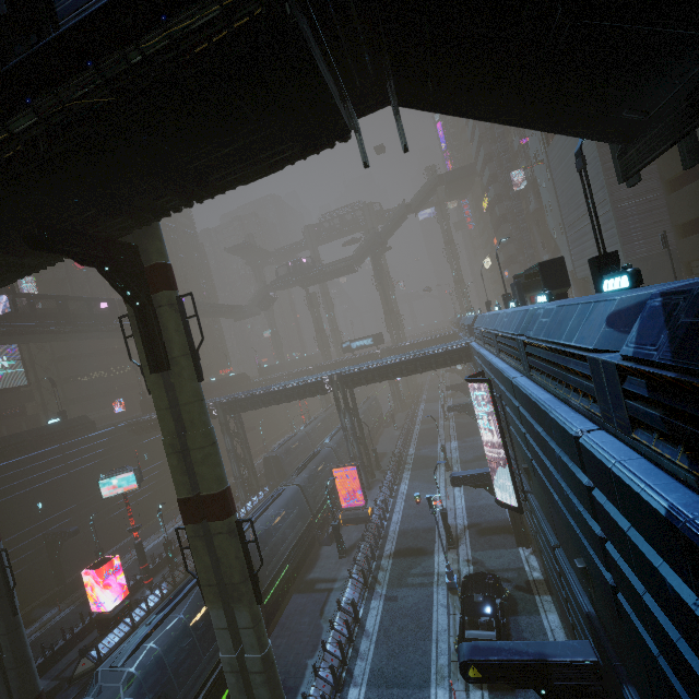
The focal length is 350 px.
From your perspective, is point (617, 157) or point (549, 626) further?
point (549, 626)

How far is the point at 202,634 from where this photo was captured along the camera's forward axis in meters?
15.6

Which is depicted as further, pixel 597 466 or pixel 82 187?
pixel 82 187

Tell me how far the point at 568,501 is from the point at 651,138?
8278 millimetres

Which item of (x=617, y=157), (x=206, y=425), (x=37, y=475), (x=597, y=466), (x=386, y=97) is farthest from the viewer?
(x=37, y=475)

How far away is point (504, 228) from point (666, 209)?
93.7 feet

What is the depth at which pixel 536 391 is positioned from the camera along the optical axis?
9.52 m

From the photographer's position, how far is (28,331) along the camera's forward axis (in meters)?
34.6

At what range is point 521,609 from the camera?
1681 cm

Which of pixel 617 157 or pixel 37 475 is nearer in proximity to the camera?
pixel 617 157

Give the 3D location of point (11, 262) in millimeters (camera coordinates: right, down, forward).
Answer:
(-11901, -3057, 12305)

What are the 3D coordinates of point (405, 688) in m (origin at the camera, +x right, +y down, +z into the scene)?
(2.34, 14.10, 14.53)

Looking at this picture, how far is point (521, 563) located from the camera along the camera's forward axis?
1981 centimetres

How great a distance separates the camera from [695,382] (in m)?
3.40

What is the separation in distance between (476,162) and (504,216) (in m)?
14.4

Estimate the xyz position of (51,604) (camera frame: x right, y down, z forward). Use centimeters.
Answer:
(-2407, 2063, 2827)

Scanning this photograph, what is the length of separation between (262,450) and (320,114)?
5968cm

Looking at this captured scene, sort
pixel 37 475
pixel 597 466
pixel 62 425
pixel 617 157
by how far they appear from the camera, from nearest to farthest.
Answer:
pixel 597 466, pixel 617 157, pixel 37 475, pixel 62 425

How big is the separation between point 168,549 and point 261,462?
25.4 metres

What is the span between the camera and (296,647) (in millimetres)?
18016

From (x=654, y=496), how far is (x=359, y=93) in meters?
10.9

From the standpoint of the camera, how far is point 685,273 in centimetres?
2348

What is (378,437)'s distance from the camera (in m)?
51.5
